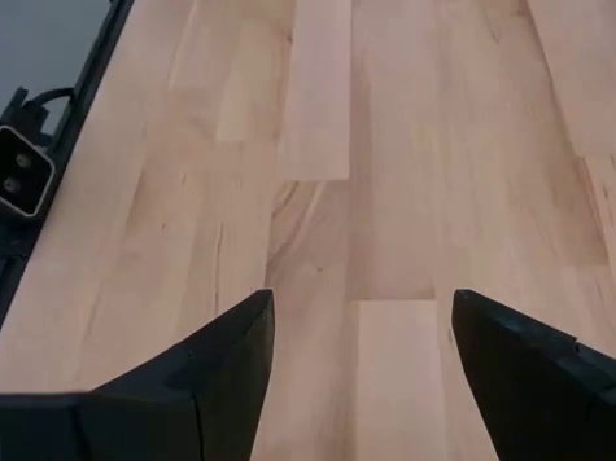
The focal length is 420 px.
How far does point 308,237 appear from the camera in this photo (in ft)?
0.797

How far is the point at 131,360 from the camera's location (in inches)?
8.68

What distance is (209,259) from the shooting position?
0.245 m

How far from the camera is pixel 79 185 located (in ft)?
0.936

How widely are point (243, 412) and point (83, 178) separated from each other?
0.855 feet

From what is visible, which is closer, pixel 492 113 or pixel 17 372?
pixel 17 372

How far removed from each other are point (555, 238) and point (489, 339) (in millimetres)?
170

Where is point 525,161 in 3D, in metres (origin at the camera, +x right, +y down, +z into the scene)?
(0.133, -0.042, 0.249)

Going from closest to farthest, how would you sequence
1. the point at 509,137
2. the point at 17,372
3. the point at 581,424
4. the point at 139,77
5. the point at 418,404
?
the point at 581,424, the point at 418,404, the point at 17,372, the point at 509,137, the point at 139,77

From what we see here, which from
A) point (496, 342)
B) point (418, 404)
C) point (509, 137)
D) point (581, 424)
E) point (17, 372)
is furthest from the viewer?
point (509, 137)

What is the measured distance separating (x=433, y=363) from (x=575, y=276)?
89 millimetres

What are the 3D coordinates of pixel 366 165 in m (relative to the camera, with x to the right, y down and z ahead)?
(0.037, -0.041, 0.263)

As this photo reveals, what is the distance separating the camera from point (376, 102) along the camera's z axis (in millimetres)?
287

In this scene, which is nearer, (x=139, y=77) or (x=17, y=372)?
(x=17, y=372)

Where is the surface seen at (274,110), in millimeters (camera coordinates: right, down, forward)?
(-23, -84, 296)

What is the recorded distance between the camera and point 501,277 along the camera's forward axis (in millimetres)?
216

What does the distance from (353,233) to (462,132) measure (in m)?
0.101

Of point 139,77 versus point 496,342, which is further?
point 139,77

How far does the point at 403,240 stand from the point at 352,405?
0.093 m

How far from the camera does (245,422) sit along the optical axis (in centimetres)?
8.1

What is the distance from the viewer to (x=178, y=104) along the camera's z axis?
12.27 inches

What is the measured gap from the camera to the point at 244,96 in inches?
12.07

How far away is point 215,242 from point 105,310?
70mm
